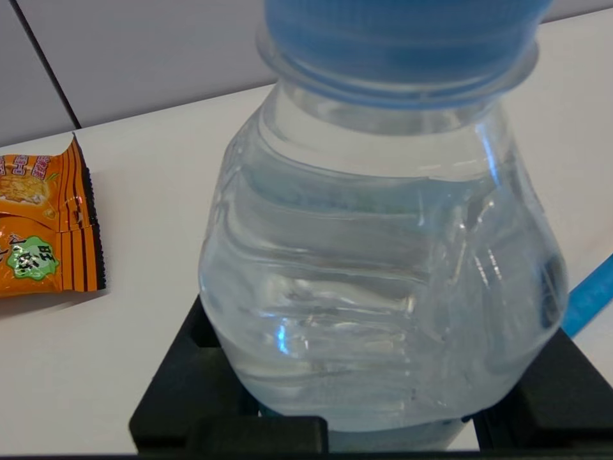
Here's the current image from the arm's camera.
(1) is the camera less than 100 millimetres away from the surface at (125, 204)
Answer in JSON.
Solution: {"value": false}
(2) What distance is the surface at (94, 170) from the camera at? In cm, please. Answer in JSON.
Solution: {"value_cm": 28.9}
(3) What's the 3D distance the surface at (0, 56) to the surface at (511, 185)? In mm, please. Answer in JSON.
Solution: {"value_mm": 348}
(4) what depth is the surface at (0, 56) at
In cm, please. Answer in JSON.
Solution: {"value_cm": 28.1}
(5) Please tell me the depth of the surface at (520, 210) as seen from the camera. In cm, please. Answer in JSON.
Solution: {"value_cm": 24.9}
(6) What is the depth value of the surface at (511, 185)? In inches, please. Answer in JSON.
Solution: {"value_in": 10.5}
